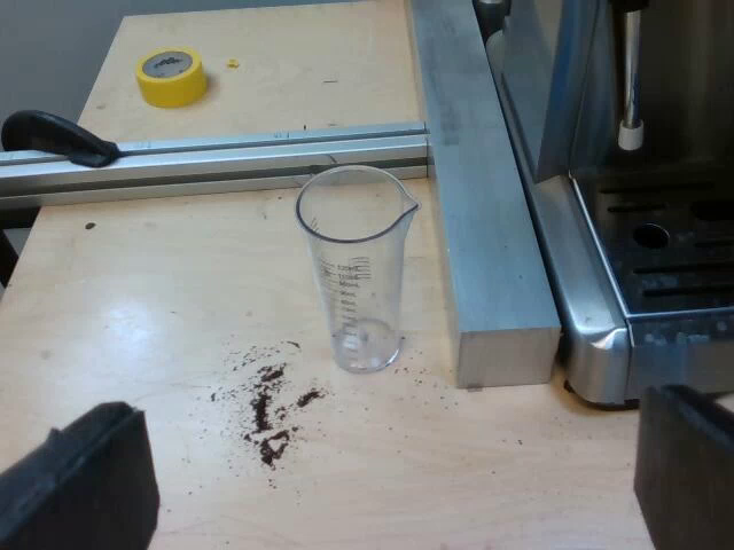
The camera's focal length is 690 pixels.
Out of the thick aluminium bar @ (487,228) and the black handle @ (57,139), which is closer in?
A: the black handle
B: the thick aluminium bar
Answer: B
Calculate the distance from the tabletop @ (139,309) to the surface at (554,173).
A: 13.6 centimeters
B: 102.7 centimeters
C: 26.7 centimeters
D: 52.4 centimeters
Answer: C
What's the depth of the steam wand @ (630,79) in this frame?
A: 77.4 centimeters
B: 37.0 centimeters
C: 17.7 centimeters
D: 8.5 centimeters
Answer: B
Need depth of the espresso machine @ (596,228) from the camera.
A: 38.2 centimeters
B: 83.6 centimeters
Answer: A
For this image, determine the depth of the surface at (26,117).
A: 81.8 centimeters
B: 49.0 centimeters
Answer: B
What is the depth value of the tabletop @ (139,309)?
A: 68.5 centimeters
B: 43.5 centimeters
Answer: B
